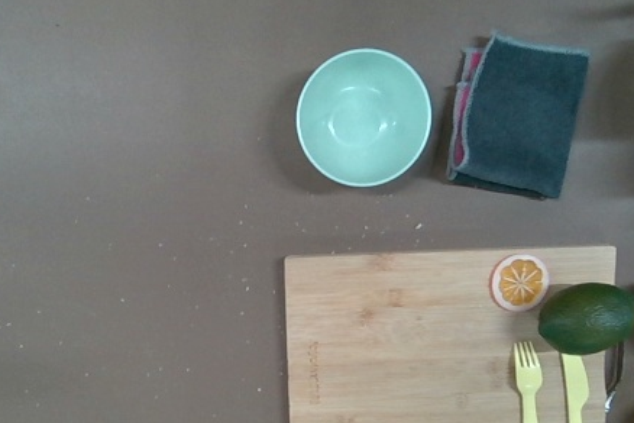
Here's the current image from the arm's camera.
<question>If the image were mistakenly rotated a full 360 degrees, which side of centre would the avocado land on, right or left?</question>
<answer>Right.</answer>
<question>If this photo were mirrored left to right, would the avocado end up on the right half?</question>
<answer>No.</answer>
